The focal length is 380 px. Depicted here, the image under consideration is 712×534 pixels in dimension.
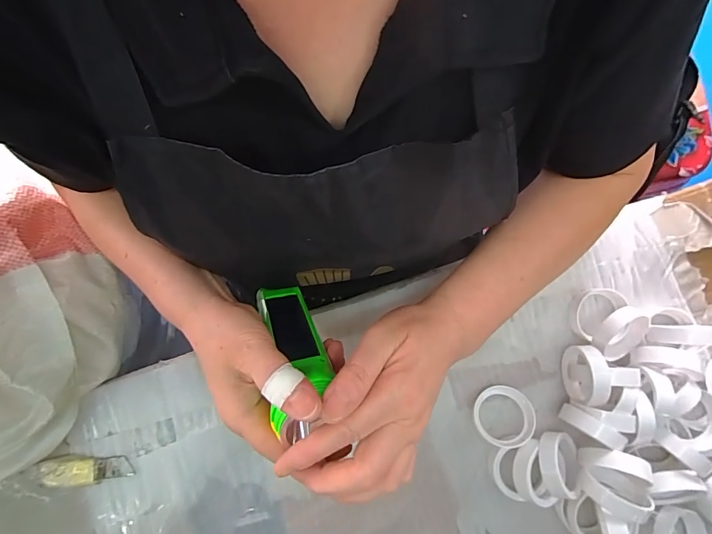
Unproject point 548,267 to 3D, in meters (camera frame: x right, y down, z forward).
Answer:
(0.152, 0.001, 0.304)

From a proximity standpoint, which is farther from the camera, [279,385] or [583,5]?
[279,385]

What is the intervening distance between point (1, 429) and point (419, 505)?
362 millimetres

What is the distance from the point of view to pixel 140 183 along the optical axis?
21.8 centimetres

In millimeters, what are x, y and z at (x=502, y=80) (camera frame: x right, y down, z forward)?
(73, -93, 192)

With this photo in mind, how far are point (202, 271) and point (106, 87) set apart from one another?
15.6 centimetres

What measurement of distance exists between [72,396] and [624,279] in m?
0.53

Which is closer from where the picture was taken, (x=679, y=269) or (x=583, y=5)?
(x=583, y=5)

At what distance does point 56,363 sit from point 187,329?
0.524ft

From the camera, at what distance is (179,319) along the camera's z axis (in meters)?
0.28

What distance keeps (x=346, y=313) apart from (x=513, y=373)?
0.563ft

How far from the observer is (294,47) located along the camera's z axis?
0.17 metres

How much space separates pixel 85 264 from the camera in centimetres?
36.3

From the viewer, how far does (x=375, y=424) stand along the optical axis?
228mm

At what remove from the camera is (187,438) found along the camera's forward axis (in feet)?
1.19

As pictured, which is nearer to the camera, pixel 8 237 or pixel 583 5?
pixel 583 5

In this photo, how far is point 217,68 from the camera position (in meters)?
0.15

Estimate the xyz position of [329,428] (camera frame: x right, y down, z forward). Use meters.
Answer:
(-0.015, 0.094, 0.223)

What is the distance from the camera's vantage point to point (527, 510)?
34.7 centimetres

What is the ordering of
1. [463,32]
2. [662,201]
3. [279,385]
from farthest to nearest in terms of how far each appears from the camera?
1. [662,201]
2. [279,385]
3. [463,32]

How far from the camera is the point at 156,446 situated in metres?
0.36

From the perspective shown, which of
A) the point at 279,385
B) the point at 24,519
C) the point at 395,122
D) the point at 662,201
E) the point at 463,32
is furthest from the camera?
the point at 662,201

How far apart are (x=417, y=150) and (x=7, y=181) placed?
352 mm
